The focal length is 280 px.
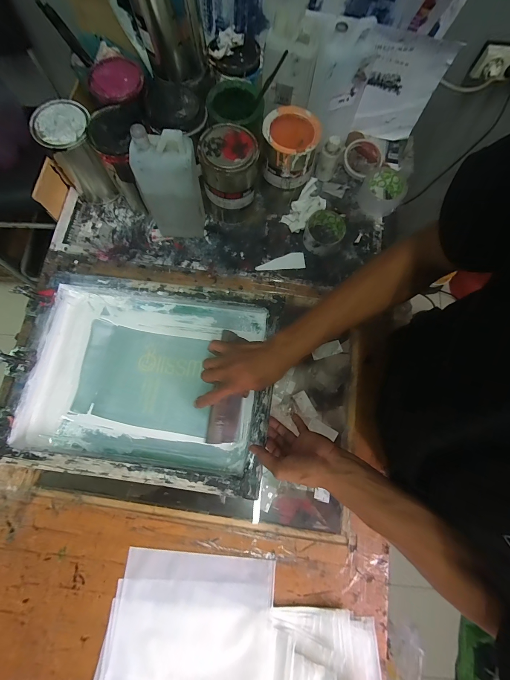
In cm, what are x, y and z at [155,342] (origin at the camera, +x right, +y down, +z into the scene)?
(-19.5, 0.5, 54.9)

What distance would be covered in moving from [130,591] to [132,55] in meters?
1.052

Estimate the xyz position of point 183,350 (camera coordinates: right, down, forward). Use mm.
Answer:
(-140, 20, 545)

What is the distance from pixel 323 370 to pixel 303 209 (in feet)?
1.132

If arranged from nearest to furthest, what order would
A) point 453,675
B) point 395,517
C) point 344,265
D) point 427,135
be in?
point 395,517 → point 344,265 → point 427,135 → point 453,675

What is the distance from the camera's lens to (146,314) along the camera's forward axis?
0.564 metres

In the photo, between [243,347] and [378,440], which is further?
[378,440]

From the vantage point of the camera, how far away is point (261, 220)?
0.633 meters

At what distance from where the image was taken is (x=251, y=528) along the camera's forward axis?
491 millimetres

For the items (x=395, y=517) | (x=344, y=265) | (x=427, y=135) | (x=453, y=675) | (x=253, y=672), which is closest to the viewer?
(x=395, y=517)

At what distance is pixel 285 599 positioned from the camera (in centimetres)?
46.2

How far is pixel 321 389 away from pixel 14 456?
549 mm

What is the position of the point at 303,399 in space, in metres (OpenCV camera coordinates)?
(0.095, 0.118, 0.550)

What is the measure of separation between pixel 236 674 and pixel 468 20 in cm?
132.6

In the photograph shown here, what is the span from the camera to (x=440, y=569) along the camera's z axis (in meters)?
0.307

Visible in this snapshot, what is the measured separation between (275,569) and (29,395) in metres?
0.523

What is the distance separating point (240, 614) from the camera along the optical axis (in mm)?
453

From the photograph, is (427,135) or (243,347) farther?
(427,135)

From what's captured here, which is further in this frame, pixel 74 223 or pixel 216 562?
pixel 74 223

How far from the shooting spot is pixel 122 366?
0.536m

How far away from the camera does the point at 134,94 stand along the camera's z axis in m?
0.496

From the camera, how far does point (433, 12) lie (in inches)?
18.23

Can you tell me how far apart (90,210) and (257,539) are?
0.756 metres
